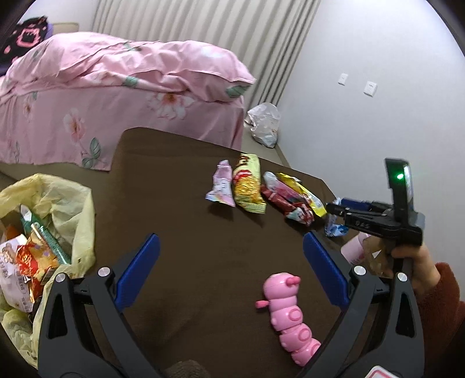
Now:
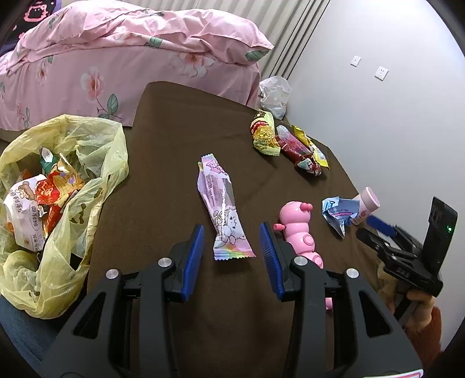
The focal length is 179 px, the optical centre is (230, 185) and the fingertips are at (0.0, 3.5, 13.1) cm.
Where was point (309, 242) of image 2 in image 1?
[295, 318]
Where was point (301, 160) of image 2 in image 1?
[291, 211]
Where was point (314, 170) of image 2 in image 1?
[305, 221]
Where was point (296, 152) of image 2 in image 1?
[285, 201]
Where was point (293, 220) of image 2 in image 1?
[278, 296]
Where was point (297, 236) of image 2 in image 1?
[282, 312]
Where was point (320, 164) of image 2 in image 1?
[316, 213]
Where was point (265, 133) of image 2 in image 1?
[248, 187]
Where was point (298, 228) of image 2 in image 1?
[284, 303]
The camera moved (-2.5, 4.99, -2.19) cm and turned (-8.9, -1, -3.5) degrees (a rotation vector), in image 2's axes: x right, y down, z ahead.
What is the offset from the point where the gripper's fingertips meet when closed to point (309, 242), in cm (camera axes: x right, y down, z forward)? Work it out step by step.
In image 1: (295, 318)
Lens distortion: too large to triangulate
Estimated depth ~ 16.8 cm
Right of the camera ~ 8.3 cm
Down from the camera ~ 6.0 cm
From the fingertips = (right, down, depth) - fingertips = (8.3, 6.0, 16.8) - (0.0, 3.5, 13.1) = (8.3, 2.5, 3.7) cm
Between the fingers? no
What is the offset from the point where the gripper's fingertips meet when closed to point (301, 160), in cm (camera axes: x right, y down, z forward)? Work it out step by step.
In image 1: (291, 211)
Lens distortion: too large to triangulate
Estimated depth ~ 30.8 cm
Right of the camera ~ 13.0 cm
Down from the camera ~ -4.6 cm
From the fingertips = (right, down, depth) - fingertips = (13.0, -4.6, 30.8) - (0.0, 3.5, 13.1) = (13.0, -8.1, 17.7) cm
Between the fingers? no
